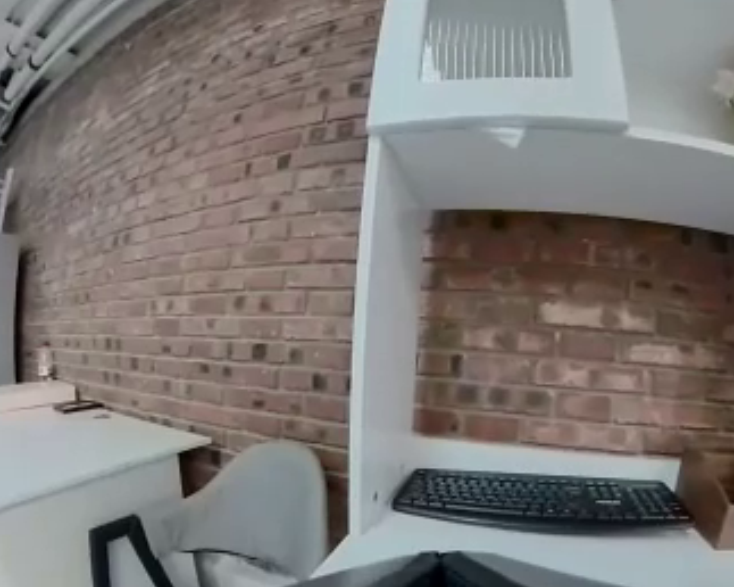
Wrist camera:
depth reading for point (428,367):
0.674 metres.
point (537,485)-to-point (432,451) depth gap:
0.129 metres.
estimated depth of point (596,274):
0.573 metres.
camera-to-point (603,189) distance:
0.449 metres.
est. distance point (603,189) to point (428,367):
0.448 metres.
